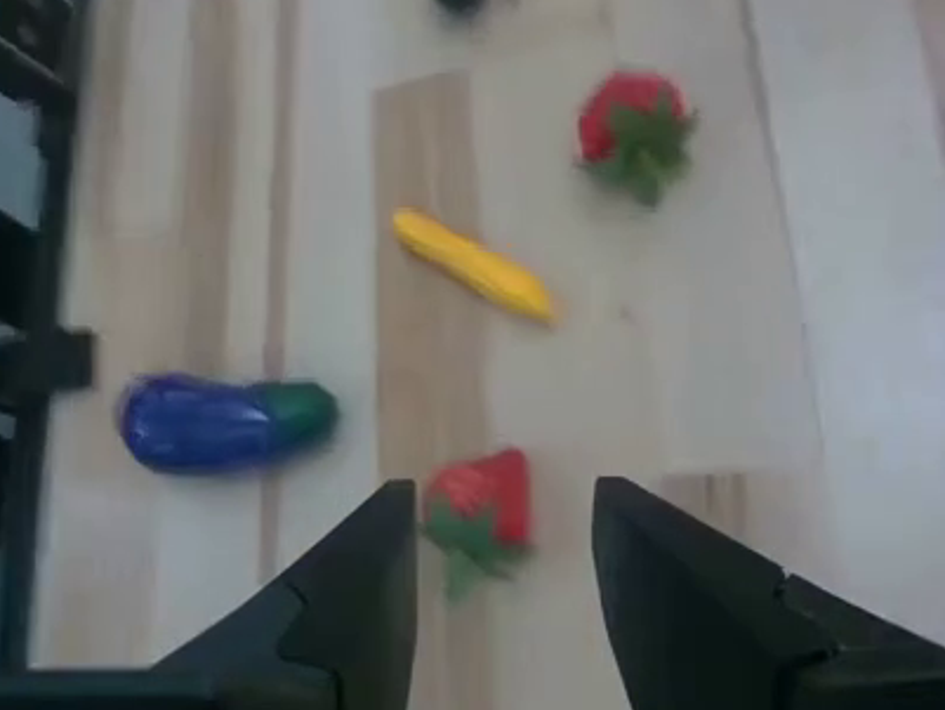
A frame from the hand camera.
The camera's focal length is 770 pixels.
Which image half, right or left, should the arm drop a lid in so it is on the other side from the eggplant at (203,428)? Right.
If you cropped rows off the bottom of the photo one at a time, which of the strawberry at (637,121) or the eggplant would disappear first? The eggplant.
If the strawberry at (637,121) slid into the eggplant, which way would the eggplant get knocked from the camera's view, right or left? Left.
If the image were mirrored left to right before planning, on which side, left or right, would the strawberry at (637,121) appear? Left.
